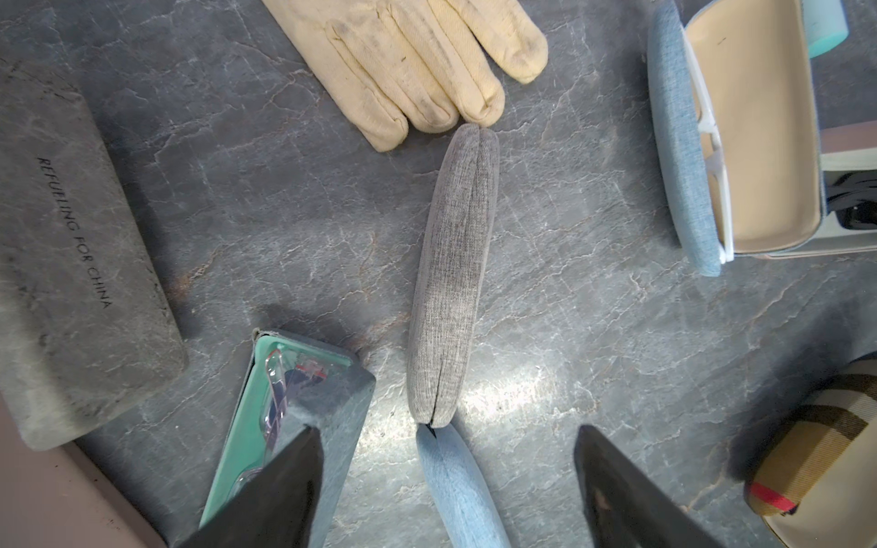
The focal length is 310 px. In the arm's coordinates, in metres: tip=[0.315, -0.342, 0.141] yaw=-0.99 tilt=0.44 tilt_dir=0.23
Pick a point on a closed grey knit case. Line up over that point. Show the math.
Closed grey knit case: at (453, 270)
Spot straight below the gripper: (421, 366)
Error right in the picture ≈ 0.016 m
Error up in the picture ≈ 0.047 m
Picture right, in the arm's axes = (cos(yaw), sin(yaw)) = (cos(-0.99), sin(-0.99)) = (0.549, -0.836)
Picture up, in the arm's axes = (-sin(yaw), cos(yaw)) = (0.836, 0.549)
Move = error right × picture right + error up × picture up = 0.016 × (0.549, -0.836) + 0.047 × (0.836, 0.549) = (0.048, 0.012) m
Target = tip + move = (0.315, -0.342) + (0.048, 0.012) = (0.363, -0.330) m
Distance to move = √(0.048² + 0.012²) = 0.049 m
Lined up before the move (within 0.02 m)? 0.049 ≥ 0.02, so no
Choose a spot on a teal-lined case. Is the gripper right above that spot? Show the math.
Teal-lined case: at (246, 426)
Spot straight below the gripper: (421, 366)
Error right in the picture ≈ -0.107 m
Error up in the picture ≈ -0.050 m
Picture right, in the arm's axes = (cos(yaw), sin(yaw)) = (cos(-0.99), sin(-0.99)) = (0.549, -0.836)
Picture up, in the arm's axes = (-sin(yaw), cos(yaw)) = (0.836, 0.549)
Move = error right × picture right + error up × picture up = -0.107 × (0.549, -0.836) + (-0.050) × (0.836, 0.549) = (-0.101, 0.062) m
Target = tip + move = (0.315, -0.342) + (-0.101, 0.062) = (0.214, -0.280) m
Distance to move = √((-0.101)² + 0.062²) = 0.119 m
Lined up (within 0.02 m)? 0.119 ≥ 0.02, so no
